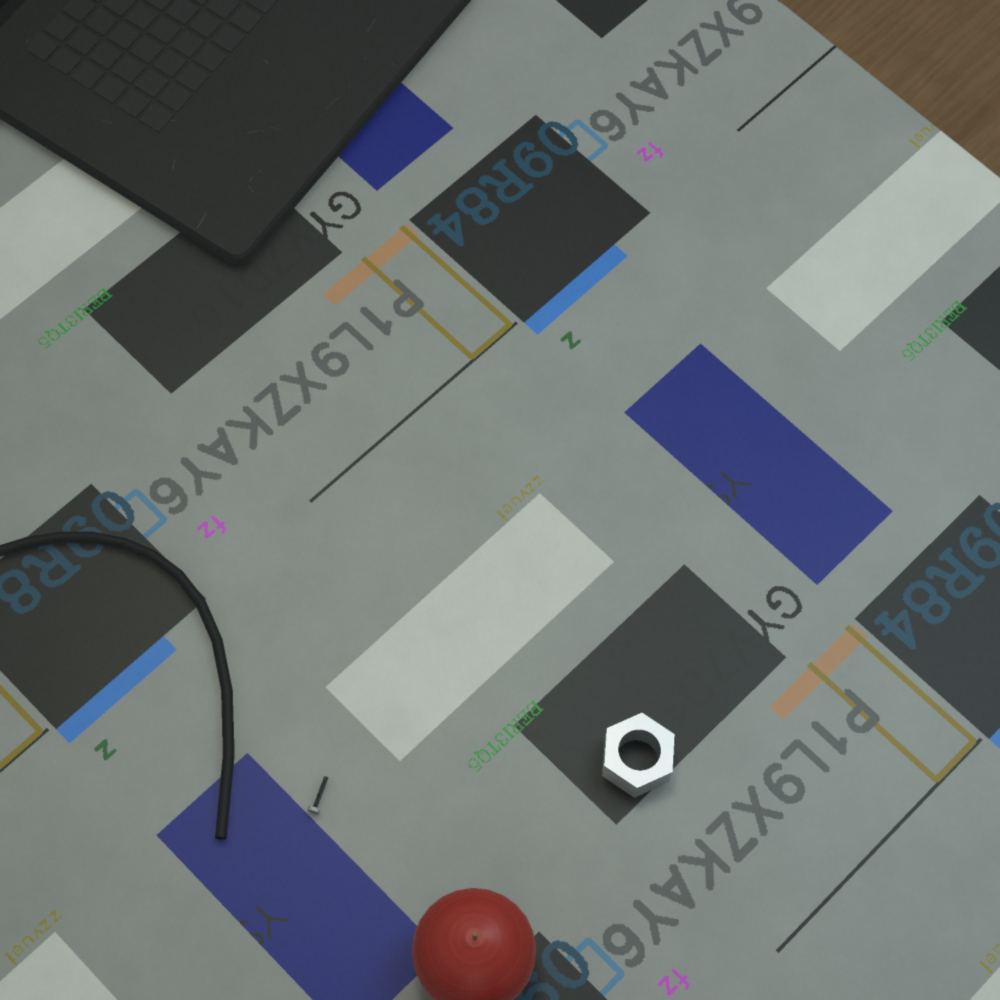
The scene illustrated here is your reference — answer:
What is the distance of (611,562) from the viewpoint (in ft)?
4.281

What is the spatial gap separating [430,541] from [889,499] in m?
0.281

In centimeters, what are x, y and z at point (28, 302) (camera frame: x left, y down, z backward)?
(29.6, -12.4, -136.7)

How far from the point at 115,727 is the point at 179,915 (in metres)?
0.117

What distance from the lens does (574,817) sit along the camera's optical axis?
4.070 feet

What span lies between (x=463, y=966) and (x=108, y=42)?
0.662 meters

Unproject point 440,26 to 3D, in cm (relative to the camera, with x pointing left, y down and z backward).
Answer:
(4.0, -31.4, -144.6)

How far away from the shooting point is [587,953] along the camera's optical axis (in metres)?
1.209

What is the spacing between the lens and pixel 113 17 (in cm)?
144.0

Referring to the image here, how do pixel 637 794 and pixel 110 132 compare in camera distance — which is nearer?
pixel 637 794

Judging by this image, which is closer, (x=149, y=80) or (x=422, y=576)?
(x=422, y=576)

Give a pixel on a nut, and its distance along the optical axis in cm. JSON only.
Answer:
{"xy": [646, 734], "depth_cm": 124.7}

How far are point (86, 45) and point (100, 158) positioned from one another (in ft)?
0.288

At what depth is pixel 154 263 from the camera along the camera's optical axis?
54.34 inches

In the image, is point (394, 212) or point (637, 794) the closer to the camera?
point (637, 794)

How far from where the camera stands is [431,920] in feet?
3.815

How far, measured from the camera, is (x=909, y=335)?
1.372 m

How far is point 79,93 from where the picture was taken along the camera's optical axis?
4.647ft
